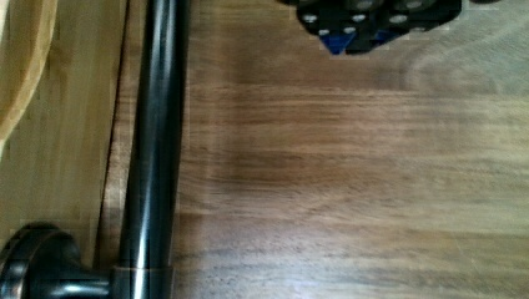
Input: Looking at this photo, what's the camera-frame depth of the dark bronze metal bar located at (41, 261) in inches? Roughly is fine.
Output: 6
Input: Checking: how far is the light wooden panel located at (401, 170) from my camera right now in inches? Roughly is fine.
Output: 9
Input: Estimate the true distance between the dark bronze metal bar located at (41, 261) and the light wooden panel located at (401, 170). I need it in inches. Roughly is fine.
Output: 8
